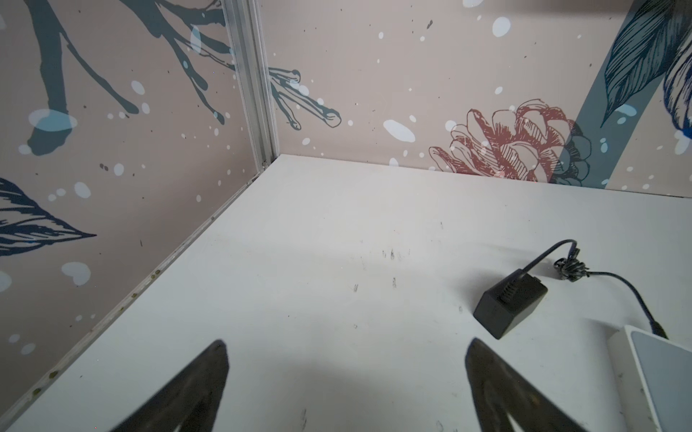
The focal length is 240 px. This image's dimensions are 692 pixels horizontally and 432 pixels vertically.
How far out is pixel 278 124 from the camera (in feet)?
1.649

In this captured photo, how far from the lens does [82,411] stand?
0.539 ft

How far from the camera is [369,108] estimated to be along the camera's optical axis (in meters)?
0.453

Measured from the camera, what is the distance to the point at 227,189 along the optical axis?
44.4 cm

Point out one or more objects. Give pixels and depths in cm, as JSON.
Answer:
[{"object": "black adapter", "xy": [509, 302], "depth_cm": 19.4}]

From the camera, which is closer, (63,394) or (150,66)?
(63,394)

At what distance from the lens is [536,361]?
0.189 m

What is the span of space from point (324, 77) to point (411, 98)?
0.159 m

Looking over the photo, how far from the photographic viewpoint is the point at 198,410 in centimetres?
8.0

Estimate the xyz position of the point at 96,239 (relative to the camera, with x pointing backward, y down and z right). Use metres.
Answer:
(-0.251, 0.028, -0.256)

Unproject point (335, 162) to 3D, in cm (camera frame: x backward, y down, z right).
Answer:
(-46.2, -8.5, -1.7)

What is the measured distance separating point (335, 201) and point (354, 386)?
9.00 inches

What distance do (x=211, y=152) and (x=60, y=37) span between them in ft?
0.638

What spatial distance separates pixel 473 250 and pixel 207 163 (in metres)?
0.399

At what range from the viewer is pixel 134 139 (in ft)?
0.906

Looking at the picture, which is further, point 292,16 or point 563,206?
point 292,16

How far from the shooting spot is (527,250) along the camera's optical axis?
0.938 ft
